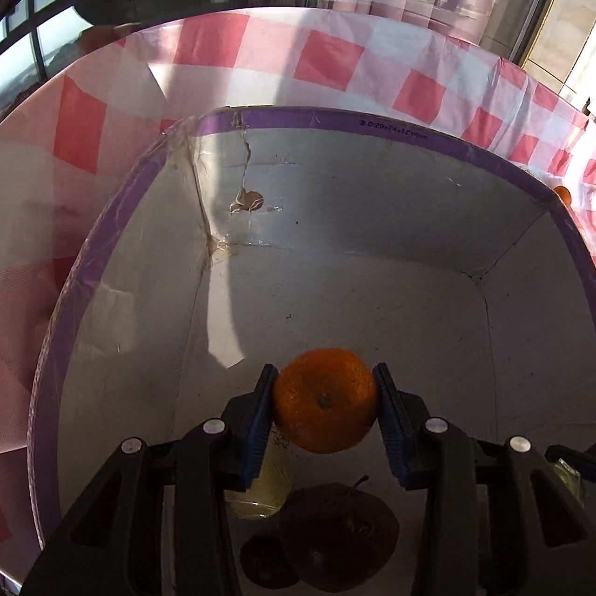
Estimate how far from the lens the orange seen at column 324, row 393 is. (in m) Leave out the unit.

0.094

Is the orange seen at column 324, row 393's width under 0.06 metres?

yes

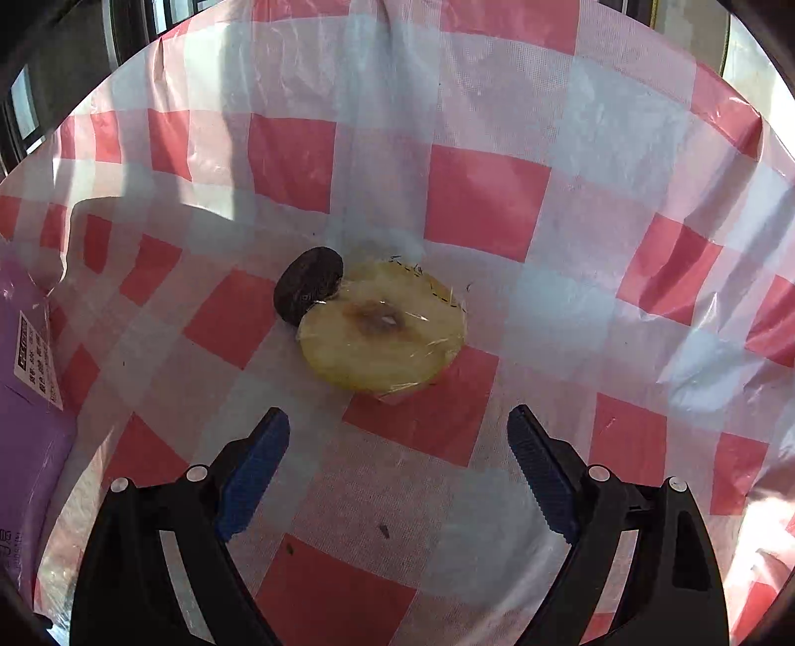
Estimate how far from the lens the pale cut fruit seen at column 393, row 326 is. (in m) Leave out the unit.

0.117

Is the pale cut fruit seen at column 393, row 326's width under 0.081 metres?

yes

